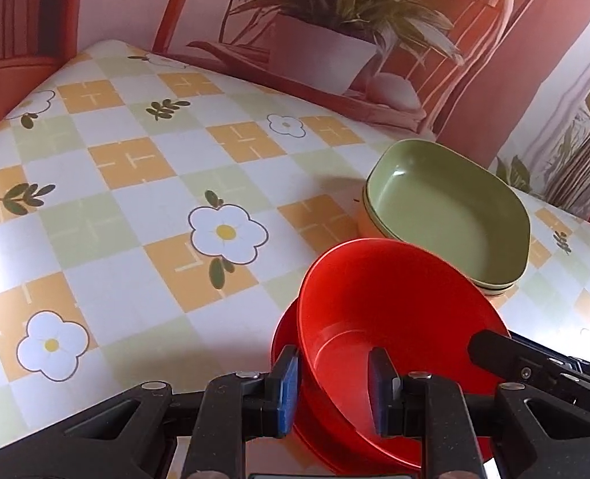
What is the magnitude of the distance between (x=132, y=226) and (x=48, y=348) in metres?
0.10

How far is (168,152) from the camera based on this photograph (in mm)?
337

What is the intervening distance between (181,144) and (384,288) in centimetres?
22.7

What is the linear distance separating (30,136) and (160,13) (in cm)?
26.0

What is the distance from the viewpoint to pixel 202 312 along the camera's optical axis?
9.74 inches

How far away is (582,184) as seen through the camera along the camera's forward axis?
0.67 meters

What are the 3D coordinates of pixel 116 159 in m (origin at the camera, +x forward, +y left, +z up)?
(0.312, 0.141, 0.063)

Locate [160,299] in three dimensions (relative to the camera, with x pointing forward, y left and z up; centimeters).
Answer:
(24.3, 8.0, -3.5)

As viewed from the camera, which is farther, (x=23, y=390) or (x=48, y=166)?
(x=48, y=166)

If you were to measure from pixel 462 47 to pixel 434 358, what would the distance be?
472mm

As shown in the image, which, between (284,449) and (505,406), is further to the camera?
(284,449)

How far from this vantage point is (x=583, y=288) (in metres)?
0.41

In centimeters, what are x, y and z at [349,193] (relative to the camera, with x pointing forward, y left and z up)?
(37.9, -4.8, 4.1)

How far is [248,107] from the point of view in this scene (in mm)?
429

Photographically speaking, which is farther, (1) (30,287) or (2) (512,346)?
(1) (30,287)

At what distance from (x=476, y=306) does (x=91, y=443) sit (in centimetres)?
18.3

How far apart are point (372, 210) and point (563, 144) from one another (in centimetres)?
53.2

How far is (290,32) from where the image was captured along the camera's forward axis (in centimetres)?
50.3

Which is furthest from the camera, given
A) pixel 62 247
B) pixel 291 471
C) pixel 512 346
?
pixel 62 247

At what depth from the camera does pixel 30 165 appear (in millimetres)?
277

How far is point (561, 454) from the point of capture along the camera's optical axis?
5.6cm

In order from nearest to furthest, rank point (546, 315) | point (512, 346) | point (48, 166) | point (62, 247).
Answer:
point (512, 346) < point (62, 247) < point (48, 166) < point (546, 315)

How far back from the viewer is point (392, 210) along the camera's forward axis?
344mm
